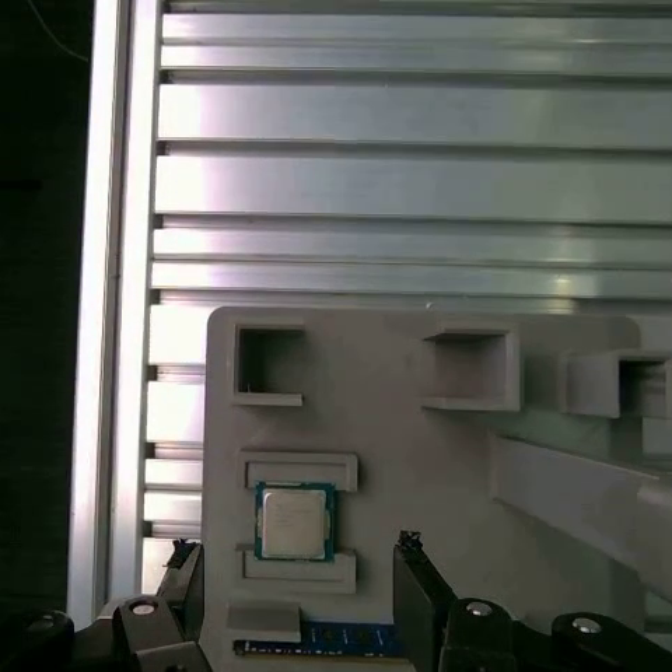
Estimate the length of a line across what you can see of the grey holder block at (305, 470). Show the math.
Real size ≈ 5.6 cm
Edge pixels: (238, 468), (355, 472)
Size in pixels = √((355 − 238)² + (472 − 468)²) = 117 px
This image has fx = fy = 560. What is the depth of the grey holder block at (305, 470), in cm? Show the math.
Distance = focal length × real size / size in pixels = 560 × 5.6 / 117 = 26.8 cm
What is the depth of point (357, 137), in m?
0.292
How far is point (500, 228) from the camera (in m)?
0.288
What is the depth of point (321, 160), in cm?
29.2
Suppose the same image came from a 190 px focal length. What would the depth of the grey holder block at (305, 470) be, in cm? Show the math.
Distance = focal length × real size / size in pixels = 190 × 5.6 / 117 = 9.1 cm
